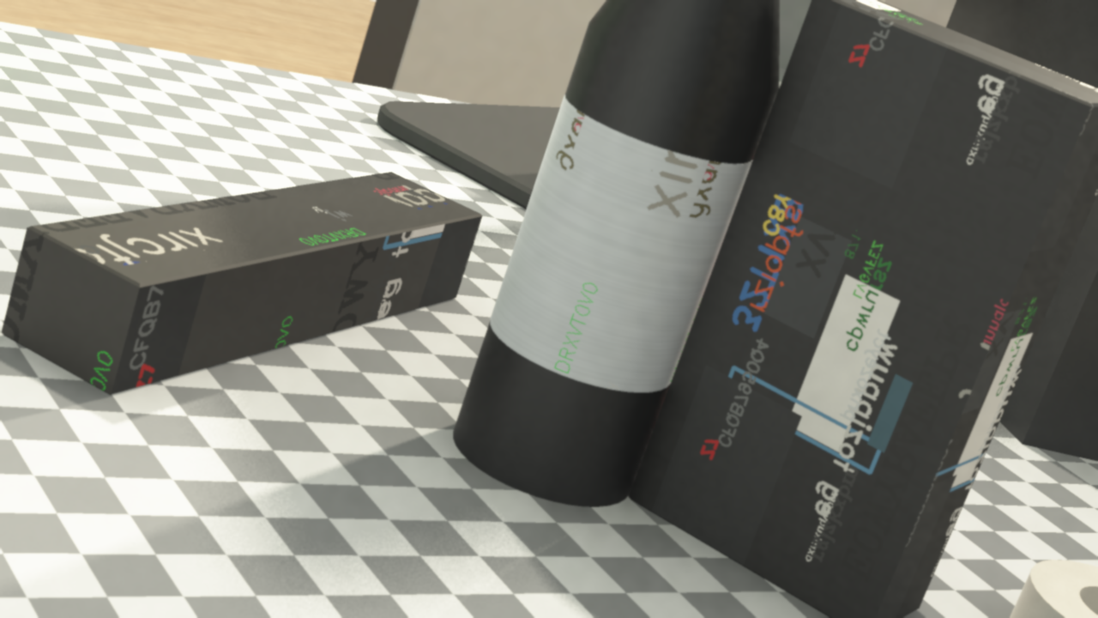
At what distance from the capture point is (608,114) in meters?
0.548

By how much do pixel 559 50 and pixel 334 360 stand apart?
130.4cm

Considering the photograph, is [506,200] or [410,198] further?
[506,200]

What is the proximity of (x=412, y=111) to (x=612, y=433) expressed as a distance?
1.321 feet

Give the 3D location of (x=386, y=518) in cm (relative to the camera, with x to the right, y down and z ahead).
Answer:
(-4.6, 5.9, 53.3)

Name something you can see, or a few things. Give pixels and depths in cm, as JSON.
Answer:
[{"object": "box", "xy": [232, 275], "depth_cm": 58.0}]

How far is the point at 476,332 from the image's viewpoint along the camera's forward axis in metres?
0.702

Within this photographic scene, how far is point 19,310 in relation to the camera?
56.0 cm

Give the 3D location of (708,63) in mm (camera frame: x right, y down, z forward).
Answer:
(45, -70, 539)

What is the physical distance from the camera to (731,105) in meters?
0.545

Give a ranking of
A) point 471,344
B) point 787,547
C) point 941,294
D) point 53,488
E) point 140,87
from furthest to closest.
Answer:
1. point 140,87
2. point 471,344
3. point 787,547
4. point 941,294
5. point 53,488

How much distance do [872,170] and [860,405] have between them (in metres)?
0.068

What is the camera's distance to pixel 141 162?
76.3 centimetres

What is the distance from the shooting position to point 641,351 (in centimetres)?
56.8

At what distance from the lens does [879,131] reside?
54.3cm

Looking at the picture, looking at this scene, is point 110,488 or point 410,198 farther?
point 410,198

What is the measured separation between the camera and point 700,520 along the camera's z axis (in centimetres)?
58.7
